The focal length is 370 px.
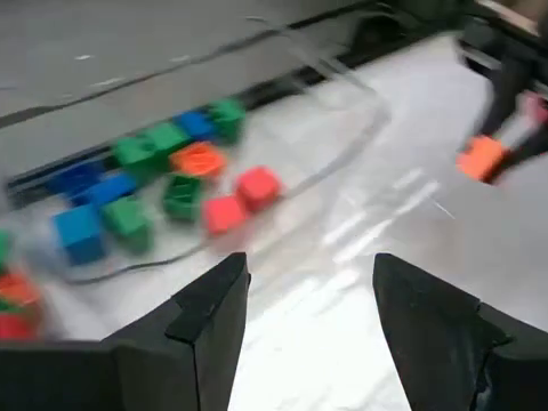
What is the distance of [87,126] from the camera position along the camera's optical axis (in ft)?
1.16

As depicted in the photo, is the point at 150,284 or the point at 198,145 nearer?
the point at 150,284

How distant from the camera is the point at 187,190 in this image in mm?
309

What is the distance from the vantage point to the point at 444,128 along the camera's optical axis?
44.6 centimetres

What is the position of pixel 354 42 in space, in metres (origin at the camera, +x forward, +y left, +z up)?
(0.516, -0.112, 0.226)

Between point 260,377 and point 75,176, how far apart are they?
0.705ft

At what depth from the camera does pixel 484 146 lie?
0.31m

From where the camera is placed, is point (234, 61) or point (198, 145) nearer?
point (198, 145)

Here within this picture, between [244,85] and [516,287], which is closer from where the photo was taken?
[516,287]

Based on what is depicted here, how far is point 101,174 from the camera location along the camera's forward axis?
1.023 ft

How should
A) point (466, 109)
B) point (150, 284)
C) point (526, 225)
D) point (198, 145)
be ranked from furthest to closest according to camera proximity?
point (466, 109), point (526, 225), point (198, 145), point (150, 284)

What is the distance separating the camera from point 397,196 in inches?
14.56

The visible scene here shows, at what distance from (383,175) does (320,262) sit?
0.426ft

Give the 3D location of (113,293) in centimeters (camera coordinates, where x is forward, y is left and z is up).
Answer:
(27.1, 11.9, -6.6)

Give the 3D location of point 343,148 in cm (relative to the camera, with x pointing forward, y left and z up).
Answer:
(40.2, -7.4, 6.1)

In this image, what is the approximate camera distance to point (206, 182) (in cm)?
32.0

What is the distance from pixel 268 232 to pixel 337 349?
0.11 meters

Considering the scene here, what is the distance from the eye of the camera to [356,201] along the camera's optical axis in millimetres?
359

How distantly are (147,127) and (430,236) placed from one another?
290 millimetres

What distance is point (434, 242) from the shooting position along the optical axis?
341 millimetres

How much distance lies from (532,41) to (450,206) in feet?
0.51

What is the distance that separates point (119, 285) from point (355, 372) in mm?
185

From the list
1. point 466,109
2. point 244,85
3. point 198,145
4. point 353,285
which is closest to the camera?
point 353,285
